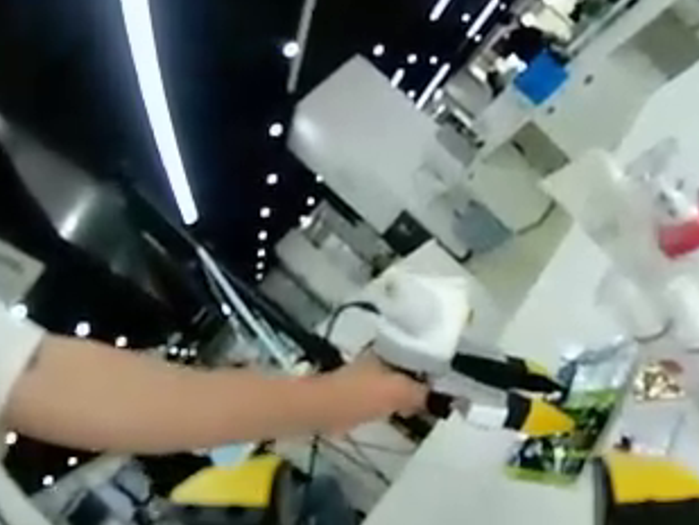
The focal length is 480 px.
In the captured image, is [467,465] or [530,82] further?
[530,82]

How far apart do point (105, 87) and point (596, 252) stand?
118.43 inches

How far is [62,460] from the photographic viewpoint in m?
4.944

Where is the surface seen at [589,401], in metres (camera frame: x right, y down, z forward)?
(0.207, 0.126, 0.367)

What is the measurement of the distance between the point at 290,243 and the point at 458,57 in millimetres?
2770

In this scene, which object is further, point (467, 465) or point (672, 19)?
point (672, 19)

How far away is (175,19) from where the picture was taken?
271.2 centimetres

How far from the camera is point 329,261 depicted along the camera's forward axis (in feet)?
16.868

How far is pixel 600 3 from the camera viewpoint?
421.9cm

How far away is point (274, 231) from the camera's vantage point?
5.391 m

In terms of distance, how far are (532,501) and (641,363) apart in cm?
15.0

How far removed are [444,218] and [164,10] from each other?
316.5 cm

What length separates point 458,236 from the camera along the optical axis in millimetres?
4532

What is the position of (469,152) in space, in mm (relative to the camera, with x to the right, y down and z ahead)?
(1025, -960, 3948)

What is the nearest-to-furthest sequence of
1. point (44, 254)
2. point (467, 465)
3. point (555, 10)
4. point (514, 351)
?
point (467, 465)
point (514, 351)
point (44, 254)
point (555, 10)

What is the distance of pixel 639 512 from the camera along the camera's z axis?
0.068m

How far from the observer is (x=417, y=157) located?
15.250 ft
